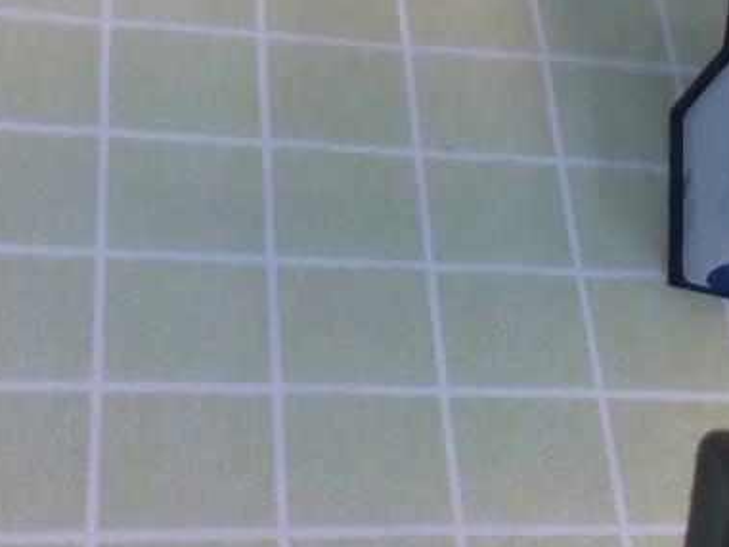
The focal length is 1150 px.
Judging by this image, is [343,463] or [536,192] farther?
[536,192]

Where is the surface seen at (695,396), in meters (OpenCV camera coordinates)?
(0.100, 0.037, 0.352)

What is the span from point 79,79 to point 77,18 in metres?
0.02

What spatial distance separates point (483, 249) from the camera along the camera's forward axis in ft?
1.18

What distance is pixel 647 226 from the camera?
1.234ft

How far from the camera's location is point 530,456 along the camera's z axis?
331 millimetres

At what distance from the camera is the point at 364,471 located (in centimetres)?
31.7

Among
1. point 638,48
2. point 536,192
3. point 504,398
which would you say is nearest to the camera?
point 504,398

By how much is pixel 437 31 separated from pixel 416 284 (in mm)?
98

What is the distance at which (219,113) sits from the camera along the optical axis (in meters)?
0.36

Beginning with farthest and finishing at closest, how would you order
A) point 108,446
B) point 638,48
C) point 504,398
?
point 638,48 > point 504,398 > point 108,446

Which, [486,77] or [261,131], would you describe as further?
[486,77]

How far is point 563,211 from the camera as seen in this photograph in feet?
1.22

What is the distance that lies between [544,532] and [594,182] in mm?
120

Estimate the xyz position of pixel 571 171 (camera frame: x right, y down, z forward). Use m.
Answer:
(0.068, -0.034, 0.379)

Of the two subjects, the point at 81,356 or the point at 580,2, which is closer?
the point at 81,356

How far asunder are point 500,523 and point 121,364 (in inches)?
4.45

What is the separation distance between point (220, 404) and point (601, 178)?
0.15 meters

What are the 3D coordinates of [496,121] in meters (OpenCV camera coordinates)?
(0.044, -0.050, 0.382)

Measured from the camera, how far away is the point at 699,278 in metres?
0.36

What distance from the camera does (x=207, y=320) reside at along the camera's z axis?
1.074 feet

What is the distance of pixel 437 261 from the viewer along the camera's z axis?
35.3cm
